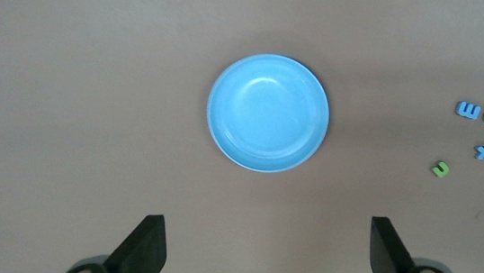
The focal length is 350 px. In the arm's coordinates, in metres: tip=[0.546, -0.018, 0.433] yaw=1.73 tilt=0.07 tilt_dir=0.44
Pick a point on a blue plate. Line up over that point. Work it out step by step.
Blue plate: at (267, 107)
Going straight down, the gripper lands at: (279, 102)
Error right in the picture: about -0.020 m
Error up in the picture: about -0.008 m
Picture right, in the arm's axes = (cos(yaw), sin(yaw)) = (cos(1.73), sin(1.73)) = (-0.159, 0.987)
Picture up, in the arm's axes = (-sin(yaw), cos(yaw)) = (-0.987, -0.159)
Move = error right * picture right + error up * picture up = -0.020 * (-0.159, 0.987) + (-0.008) * (-0.987, -0.159) = (0.011, -0.018) m
Target = tip + move = (0.546, -0.018) + (0.011, -0.018) = (0.557, -0.036) m
Length of the move = sqrt(0.011^2 + (-0.018)^2) = 0.021 m
Lined up before moving (within 0.02 m)? 0.021 >= 0.02, so no
